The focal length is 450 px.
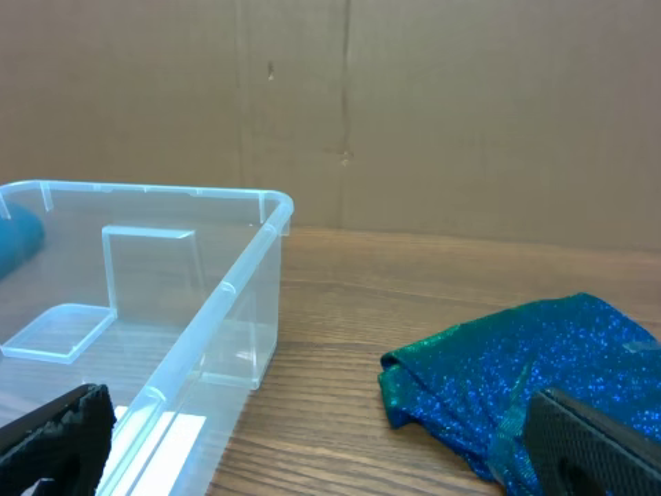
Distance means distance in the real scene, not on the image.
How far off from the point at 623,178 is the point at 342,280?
1.233ft

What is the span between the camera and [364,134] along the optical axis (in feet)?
1.959

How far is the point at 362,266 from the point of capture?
1.793ft

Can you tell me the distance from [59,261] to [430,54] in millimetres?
475

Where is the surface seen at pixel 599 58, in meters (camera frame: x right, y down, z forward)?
(0.309, -0.218, 0.516)

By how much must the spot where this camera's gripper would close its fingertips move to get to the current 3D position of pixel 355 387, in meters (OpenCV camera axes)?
(0.023, 0.078, 0.265)

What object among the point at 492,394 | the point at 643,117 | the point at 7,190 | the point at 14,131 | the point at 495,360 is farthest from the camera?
the point at 14,131

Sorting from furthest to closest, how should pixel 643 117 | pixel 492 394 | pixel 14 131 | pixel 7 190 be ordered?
1. pixel 14 131
2. pixel 643 117
3. pixel 7 190
4. pixel 492 394

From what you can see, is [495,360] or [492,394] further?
[495,360]

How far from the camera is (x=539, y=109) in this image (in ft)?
1.798

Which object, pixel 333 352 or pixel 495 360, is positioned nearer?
pixel 495 360

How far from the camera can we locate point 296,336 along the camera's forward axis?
0.420 meters

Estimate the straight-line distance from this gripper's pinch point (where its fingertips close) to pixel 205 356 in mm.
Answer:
128

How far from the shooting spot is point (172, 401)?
0.175 metres

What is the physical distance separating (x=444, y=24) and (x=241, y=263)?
42.4 centimetres

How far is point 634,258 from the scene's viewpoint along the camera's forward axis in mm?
568

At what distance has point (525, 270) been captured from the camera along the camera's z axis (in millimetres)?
537

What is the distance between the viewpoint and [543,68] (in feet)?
1.736

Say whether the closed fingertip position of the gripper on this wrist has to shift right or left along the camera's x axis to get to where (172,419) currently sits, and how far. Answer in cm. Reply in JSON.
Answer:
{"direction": "left", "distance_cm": 6.2}

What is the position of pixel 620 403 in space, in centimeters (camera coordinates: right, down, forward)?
(19.6, 10.5, 30.6)

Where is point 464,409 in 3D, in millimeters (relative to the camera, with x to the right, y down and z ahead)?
(92, 111, 308)

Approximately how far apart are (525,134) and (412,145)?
5.46 inches

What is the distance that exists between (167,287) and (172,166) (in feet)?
1.006

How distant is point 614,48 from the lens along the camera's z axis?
20.07 inches

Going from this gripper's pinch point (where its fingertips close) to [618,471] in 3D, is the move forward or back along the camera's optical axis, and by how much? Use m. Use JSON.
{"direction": "back", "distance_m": 0.027}

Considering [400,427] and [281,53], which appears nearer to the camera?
[400,427]

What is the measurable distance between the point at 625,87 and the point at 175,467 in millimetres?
597
